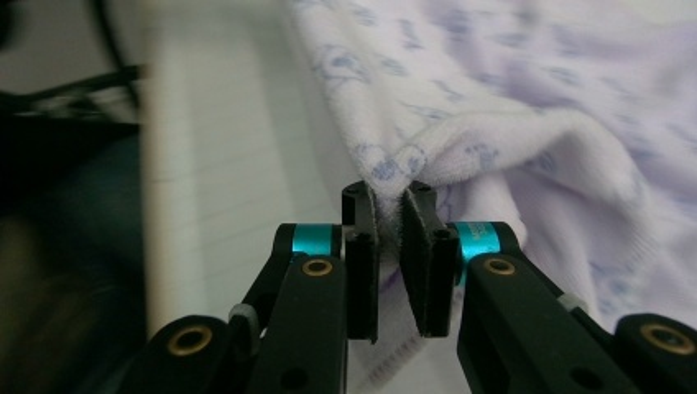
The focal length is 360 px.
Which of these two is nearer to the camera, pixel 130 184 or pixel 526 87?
pixel 526 87

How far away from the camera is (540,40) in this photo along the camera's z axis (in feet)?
0.891

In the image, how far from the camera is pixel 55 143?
0.337m

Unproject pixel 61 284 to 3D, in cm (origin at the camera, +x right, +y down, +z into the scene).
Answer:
(-23.3, 7.2, 28.8)

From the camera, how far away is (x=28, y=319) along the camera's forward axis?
25.5 centimetres

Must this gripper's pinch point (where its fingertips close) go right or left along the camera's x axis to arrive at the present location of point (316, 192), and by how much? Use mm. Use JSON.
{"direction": "left", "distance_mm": 28}

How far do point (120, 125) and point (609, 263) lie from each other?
0.431m

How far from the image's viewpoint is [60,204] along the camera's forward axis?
1.116 feet

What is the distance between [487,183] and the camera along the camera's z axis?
14.1 cm

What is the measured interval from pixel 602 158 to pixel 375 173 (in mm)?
98

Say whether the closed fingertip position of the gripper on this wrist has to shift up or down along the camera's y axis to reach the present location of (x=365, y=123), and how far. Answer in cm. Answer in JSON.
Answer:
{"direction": "up", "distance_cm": 3.3}

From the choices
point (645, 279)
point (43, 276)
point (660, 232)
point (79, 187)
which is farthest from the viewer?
point (79, 187)

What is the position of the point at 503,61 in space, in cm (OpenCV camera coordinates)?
(11.0, -9.5, 25.0)

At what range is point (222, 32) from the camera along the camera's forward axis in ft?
1.081

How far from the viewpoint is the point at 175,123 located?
0.266 metres

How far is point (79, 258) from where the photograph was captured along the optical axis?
31.7 cm

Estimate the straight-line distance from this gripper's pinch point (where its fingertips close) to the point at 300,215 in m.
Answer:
0.105

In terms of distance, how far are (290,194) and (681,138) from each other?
0.237 metres

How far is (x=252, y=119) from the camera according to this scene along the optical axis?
10.27 inches

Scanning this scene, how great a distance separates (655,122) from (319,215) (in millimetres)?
215

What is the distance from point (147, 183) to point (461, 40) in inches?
12.60

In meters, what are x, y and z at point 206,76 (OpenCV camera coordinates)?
(-0.117, -0.100, 0.294)

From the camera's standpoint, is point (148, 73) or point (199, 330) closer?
point (199, 330)

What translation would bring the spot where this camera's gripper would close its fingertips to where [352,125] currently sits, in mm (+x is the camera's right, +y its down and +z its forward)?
(-7, -33, 19)

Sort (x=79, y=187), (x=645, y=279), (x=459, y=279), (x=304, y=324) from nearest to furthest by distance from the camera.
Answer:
(x=304, y=324) → (x=459, y=279) → (x=645, y=279) → (x=79, y=187)

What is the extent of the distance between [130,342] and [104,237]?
0.101 meters

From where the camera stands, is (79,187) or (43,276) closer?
(43,276)
